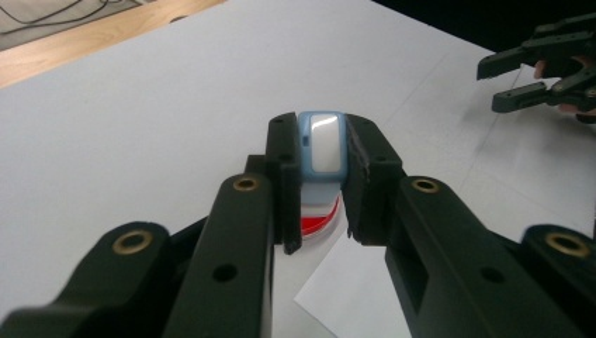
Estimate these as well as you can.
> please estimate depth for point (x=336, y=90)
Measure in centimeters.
34.0 centimeters or so.
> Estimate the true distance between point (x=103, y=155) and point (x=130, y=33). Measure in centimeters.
Just about 22.2 centimeters.
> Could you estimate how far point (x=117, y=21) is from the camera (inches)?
15.7 inches from the camera.
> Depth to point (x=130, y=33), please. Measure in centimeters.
It's 39.0 centimeters away.
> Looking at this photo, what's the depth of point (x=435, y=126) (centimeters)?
I'd say 32.4 centimeters.
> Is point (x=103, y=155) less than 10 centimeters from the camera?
No.
